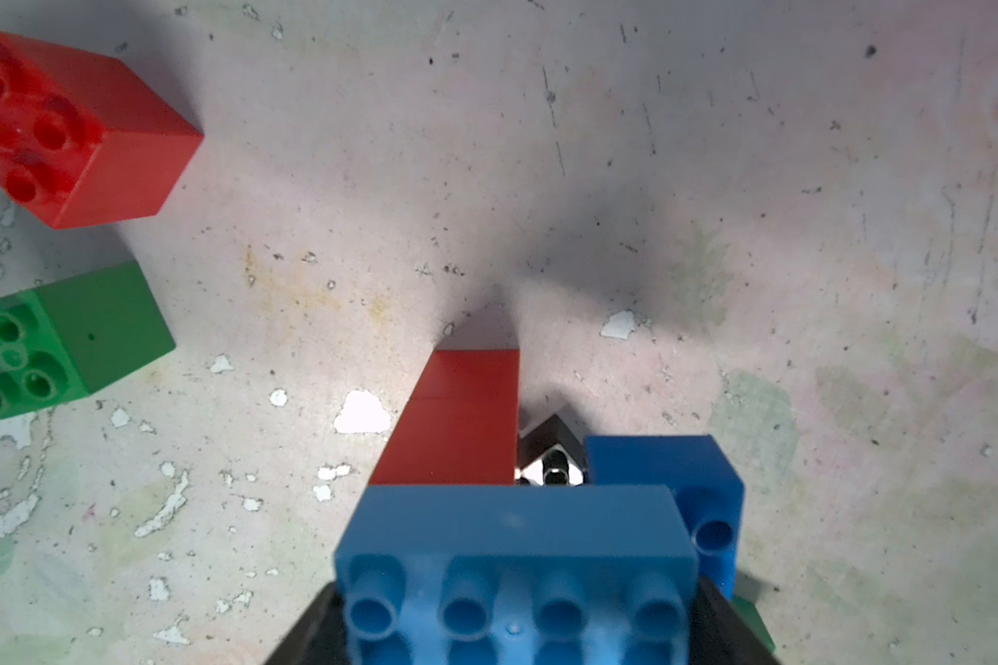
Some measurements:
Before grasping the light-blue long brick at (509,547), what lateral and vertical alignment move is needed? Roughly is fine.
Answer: Shift it 0 mm to the right and 24 mm up.
